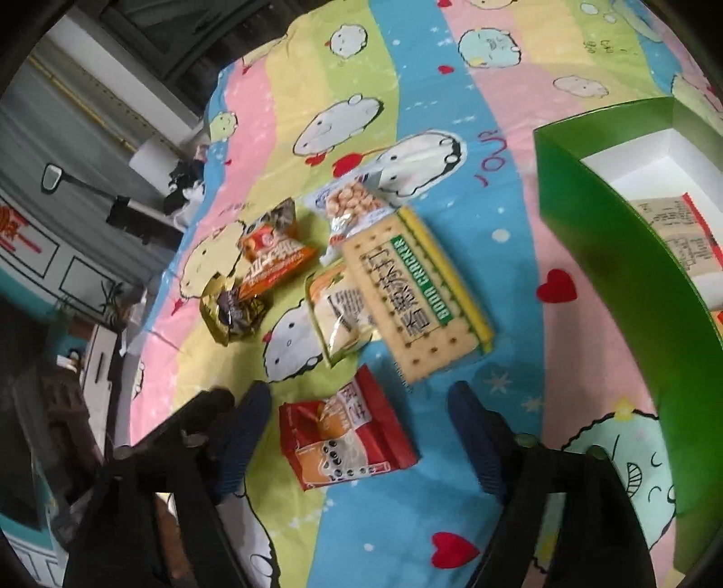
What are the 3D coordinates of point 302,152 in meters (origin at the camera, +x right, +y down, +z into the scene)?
(-0.088, -0.241, 0.373)

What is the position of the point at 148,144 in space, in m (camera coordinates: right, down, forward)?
(-0.816, -0.637, 0.702)

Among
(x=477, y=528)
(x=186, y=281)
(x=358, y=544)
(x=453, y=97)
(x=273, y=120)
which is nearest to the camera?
(x=477, y=528)

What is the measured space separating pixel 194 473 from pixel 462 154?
286 mm

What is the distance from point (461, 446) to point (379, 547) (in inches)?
2.95

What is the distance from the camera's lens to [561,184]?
0.110m

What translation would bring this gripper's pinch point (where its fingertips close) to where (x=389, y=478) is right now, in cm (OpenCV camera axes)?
(1.6, 5.7, 0.5)

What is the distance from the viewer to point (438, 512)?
0.366 ft

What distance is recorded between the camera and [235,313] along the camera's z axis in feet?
0.731

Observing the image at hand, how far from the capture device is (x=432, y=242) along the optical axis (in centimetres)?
15.7

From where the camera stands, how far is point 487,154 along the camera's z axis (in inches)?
8.02

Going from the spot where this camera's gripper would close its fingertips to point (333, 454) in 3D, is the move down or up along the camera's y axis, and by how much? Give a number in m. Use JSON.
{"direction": "down", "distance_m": 0.044}

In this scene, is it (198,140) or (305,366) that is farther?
(198,140)

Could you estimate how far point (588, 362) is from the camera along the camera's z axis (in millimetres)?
109

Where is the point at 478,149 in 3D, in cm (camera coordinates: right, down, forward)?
(11.0, -14.8, 21.0)

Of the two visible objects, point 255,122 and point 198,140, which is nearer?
point 255,122

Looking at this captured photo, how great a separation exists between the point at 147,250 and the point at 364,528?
2.063m

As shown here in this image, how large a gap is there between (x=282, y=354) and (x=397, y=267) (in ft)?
0.395

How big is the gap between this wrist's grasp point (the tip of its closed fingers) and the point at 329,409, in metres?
0.041

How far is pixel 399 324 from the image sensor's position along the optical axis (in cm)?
14.9

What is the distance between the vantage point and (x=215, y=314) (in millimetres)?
227

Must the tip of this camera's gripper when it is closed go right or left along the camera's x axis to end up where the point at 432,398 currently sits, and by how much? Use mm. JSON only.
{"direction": "right", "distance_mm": 40}

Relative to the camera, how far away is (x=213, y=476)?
0.064m

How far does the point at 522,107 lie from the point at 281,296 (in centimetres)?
32.8

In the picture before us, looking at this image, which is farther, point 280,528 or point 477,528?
point 280,528

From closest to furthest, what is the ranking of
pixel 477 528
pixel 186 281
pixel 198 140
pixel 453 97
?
pixel 477 528 → pixel 453 97 → pixel 186 281 → pixel 198 140

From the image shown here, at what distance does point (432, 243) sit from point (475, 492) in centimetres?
14.0
